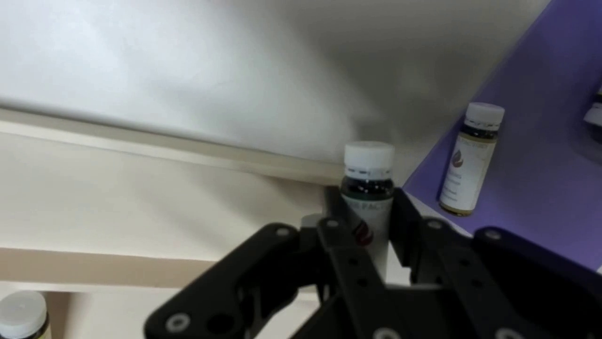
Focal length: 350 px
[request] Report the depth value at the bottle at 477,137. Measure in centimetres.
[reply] About 22.2 cm from the camera.
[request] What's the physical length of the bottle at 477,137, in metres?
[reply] Roughly 0.076 m at its longest.
